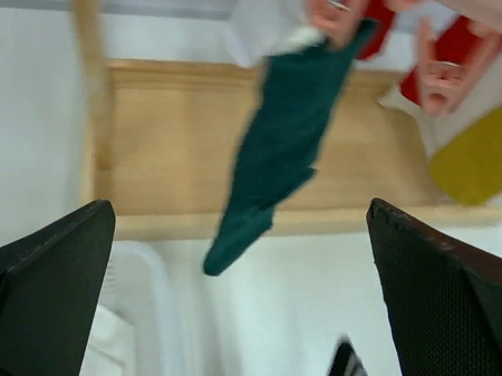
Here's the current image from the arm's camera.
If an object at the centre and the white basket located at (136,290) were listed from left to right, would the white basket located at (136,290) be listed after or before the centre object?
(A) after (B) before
B
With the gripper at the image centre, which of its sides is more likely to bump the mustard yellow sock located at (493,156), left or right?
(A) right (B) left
A
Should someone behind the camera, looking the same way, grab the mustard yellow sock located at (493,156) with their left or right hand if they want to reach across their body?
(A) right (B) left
B
